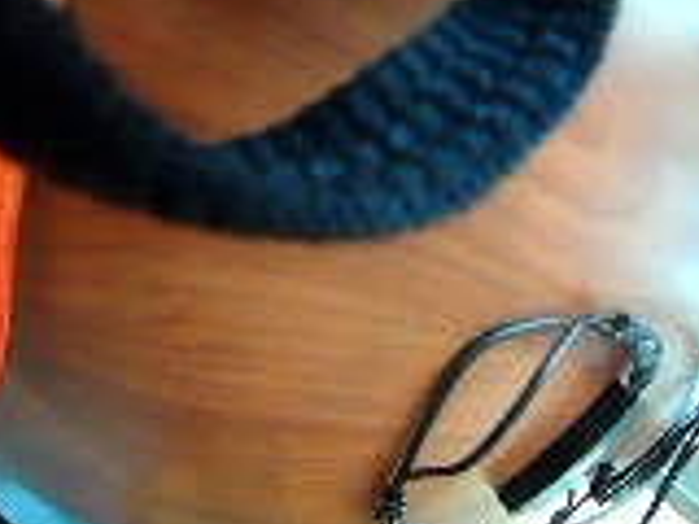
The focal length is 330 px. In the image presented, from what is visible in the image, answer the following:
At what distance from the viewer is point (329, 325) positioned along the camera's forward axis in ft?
0.256

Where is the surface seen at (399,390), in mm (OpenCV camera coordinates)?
(12, 35, 88)

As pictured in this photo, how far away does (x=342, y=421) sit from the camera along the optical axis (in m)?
0.090

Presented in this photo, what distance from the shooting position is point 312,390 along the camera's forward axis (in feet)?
0.278

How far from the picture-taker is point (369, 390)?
8.7 centimetres

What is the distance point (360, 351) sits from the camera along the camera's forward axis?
0.267 feet

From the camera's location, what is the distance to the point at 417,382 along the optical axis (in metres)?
0.088

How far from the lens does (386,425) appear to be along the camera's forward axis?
0.093m

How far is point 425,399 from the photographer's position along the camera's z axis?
9.0 cm

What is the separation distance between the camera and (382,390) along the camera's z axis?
87 mm
